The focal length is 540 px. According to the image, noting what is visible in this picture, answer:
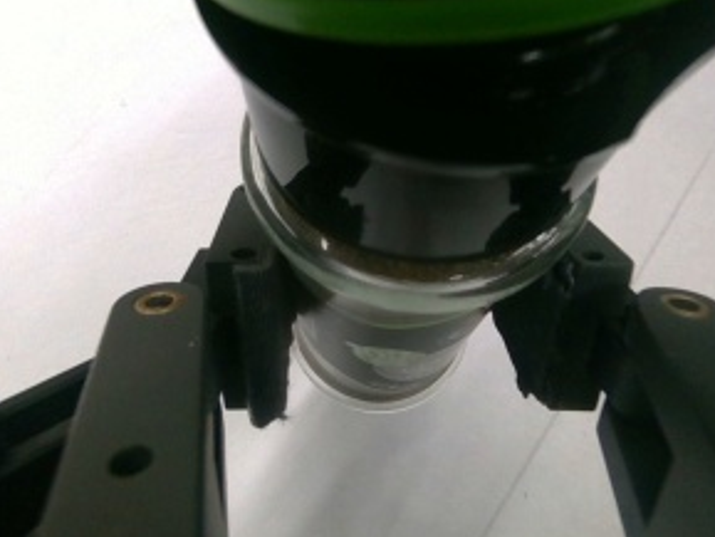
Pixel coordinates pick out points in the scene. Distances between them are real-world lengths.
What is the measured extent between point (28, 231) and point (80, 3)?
11.1 cm

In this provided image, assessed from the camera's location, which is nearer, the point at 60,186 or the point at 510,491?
the point at 510,491

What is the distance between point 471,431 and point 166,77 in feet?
0.580

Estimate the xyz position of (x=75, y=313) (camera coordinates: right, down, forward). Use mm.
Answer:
(-93, 15, 176)

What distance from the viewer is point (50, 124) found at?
8.09 inches

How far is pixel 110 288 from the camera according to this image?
18.0 centimetres

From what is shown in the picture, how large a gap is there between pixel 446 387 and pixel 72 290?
127 millimetres

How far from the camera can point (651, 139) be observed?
0.209m

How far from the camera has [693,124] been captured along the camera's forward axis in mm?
213

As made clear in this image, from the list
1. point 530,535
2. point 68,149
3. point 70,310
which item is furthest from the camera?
point 68,149

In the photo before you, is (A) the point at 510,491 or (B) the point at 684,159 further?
(B) the point at 684,159

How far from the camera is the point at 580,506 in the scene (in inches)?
6.09

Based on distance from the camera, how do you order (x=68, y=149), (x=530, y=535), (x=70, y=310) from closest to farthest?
1. (x=530, y=535)
2. (x=70, y=310)
3. (x=68, y=149)

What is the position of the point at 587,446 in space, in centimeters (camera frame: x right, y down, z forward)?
(7.0, 5.4, 16.2)

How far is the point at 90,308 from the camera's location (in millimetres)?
177

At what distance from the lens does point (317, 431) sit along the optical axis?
162 millimetres

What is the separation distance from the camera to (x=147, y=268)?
0.599ft

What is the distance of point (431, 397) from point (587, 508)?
0.178ft

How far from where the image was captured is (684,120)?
214 millimetres

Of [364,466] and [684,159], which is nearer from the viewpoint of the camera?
[364,466]

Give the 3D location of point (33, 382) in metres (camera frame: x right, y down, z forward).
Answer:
(-0.102, 0.036, 0.167)

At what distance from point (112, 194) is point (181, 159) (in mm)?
28
